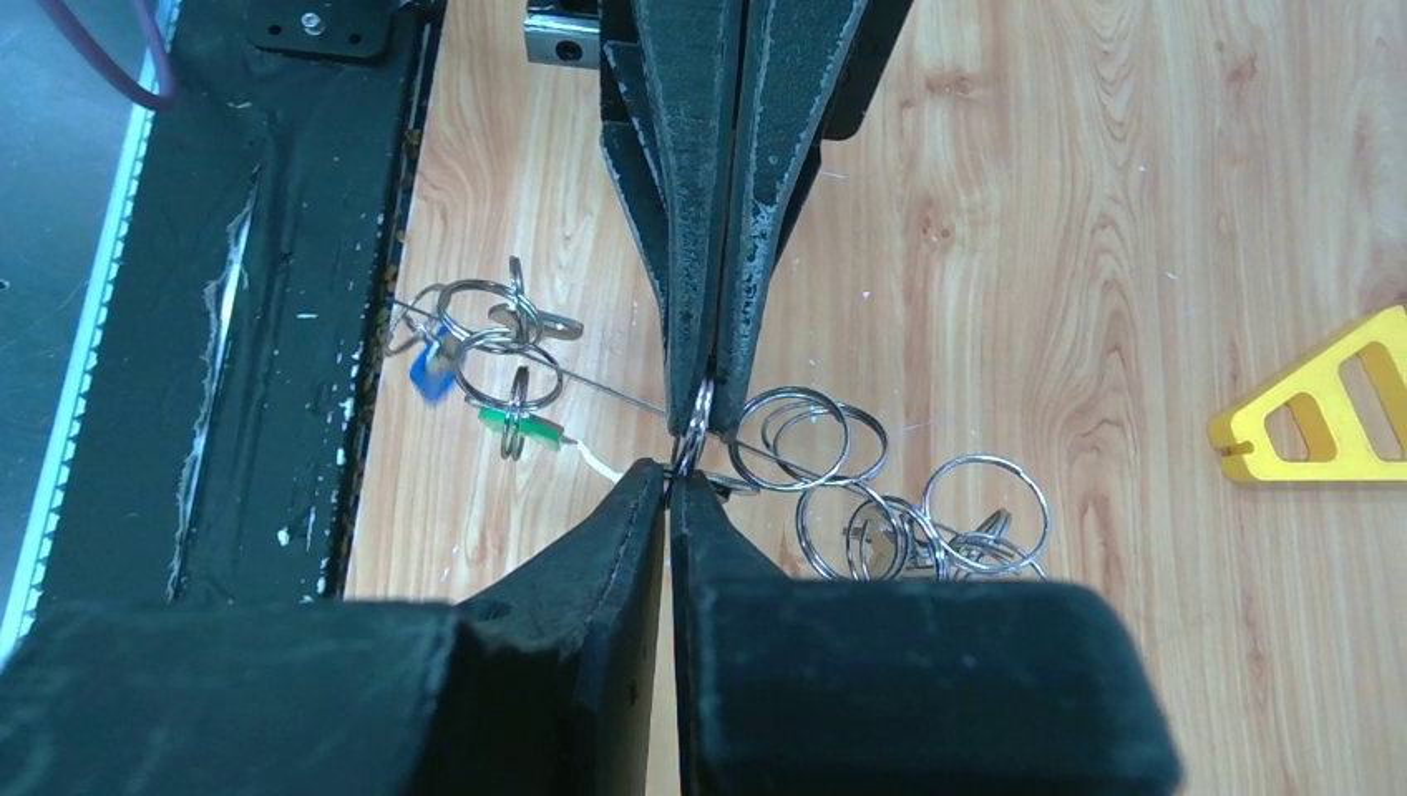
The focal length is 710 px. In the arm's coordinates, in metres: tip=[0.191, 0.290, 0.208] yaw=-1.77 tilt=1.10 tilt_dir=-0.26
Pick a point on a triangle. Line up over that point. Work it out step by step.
Triangle: at (1306, 388)
Going straight down, the gripper lands at: (634, 522)
Gap right in the picture: about 0.346 m
Gap up in the picture: about 0.069 m
Picture right, in the arm's axes = (cos(yaw), sin(yaw)) = (cos(-1.77), sin(-1.77)) = (-0.198, -0.980)
Picture up, in the arm's axes = (-sin(yaw), cos(yaw)) = (0.980, -0.198)
Move = gap right * picture right + gap up * picture up = 0.346 * (-0.198, -0.980) + 0.069 * (0.980, -0.198) = (-0.001, -0.353) m
Goal = tip + move = (0.191, 0.290) + (-0.001, -0.353) = (0.190, -0.063) m
Length of the move = sqrt((-0.001)^2 + (-0.353)^2) = 0.353 m
Lined up before moving (within 0.02 m)? 0.353 >= 0.02, so no
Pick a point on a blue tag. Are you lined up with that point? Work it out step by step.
Blue tag: at (432, 368)
Going straight down, the gripper lands at: (634, 522)
Gap right in the picture: about -0.099 m
Gap up in the picture: about 0.073 m
Picture right, in the arm's axes = (cos(yaw), sin(yaw)) = (cos(-1.77), sin(-1.77)) = (-0.198, -0.980)
Picture up, in the arm's axes = (-sin(yaw), cos(yaw)) = (0.980, -0.198)
Move = gap right * picture right + gap up * picture up = -0.099 * (-0.198, -0.980) + 0.073 * (0.980, -0.198) = (0.091, 0.083) m
Goal = tip + move = (0.191, 0.290) + (0.091, 0.083) = (0.282, 0.373) m
Length of the move = sqrt(0.091^2 + 0.083^2) = 0.123 m
Lined up (within 0.02 m)? 0.123 >= 0.02, so no
